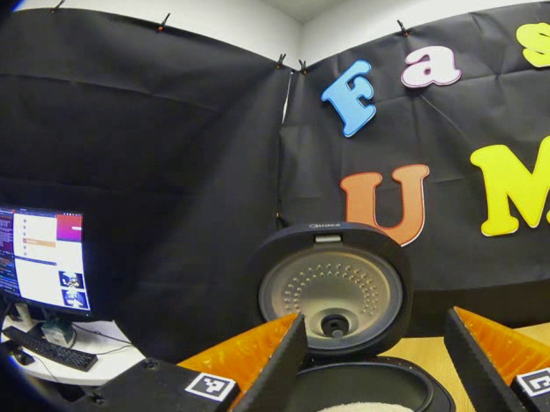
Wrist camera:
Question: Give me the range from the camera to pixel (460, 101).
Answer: 63.3 centimeters from the camera.

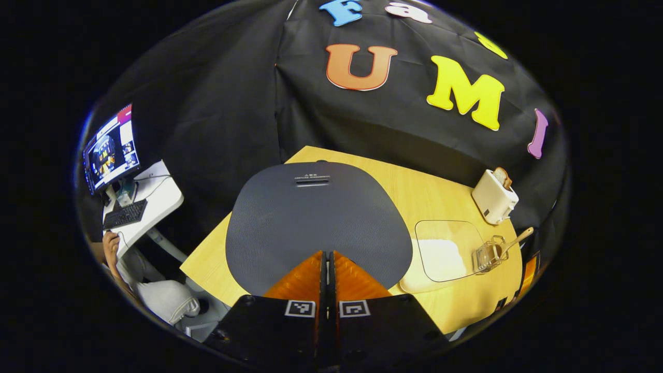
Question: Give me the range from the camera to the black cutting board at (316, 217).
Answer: 17.6 centimeters from the camera.

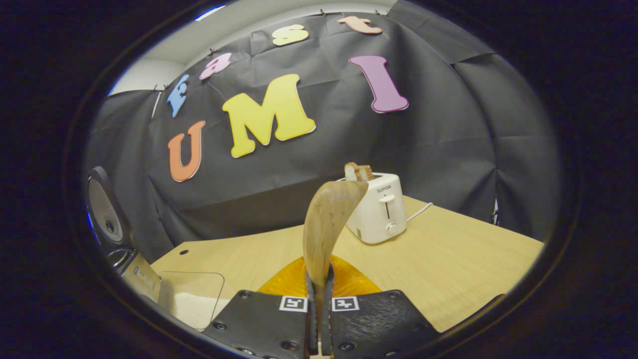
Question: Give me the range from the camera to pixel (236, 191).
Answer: 61.0 centimeters from the camera.

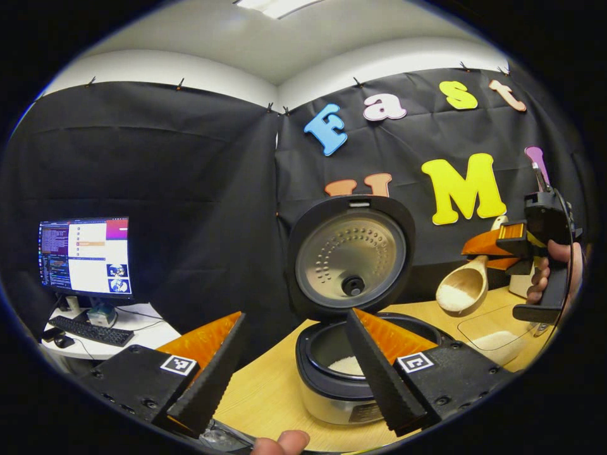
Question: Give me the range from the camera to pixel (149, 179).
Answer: 60.1 centimeters from the camera.

